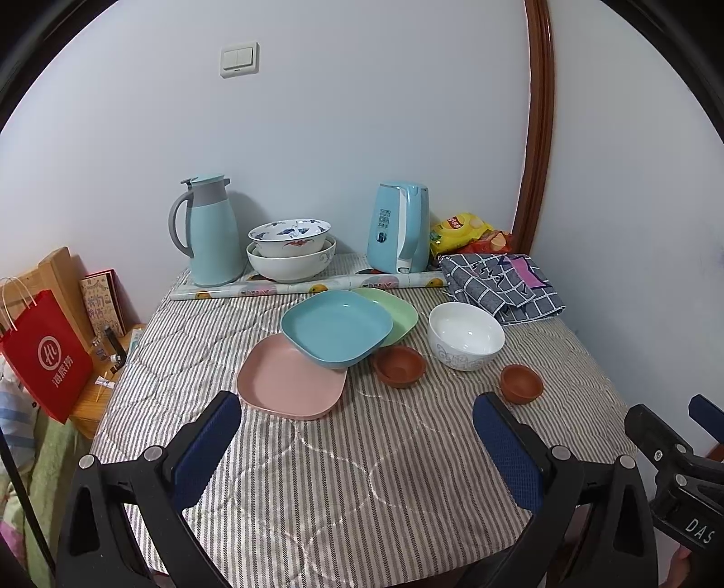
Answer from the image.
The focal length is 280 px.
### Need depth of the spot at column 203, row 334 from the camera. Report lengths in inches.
17.5 inches.

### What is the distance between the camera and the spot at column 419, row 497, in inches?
9.7 inches.

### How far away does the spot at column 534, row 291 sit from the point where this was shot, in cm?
54.6 centimetres.

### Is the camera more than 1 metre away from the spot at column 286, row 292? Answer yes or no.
No.

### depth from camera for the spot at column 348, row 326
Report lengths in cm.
42.0 centimetres.

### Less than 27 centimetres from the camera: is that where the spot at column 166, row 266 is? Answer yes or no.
No.

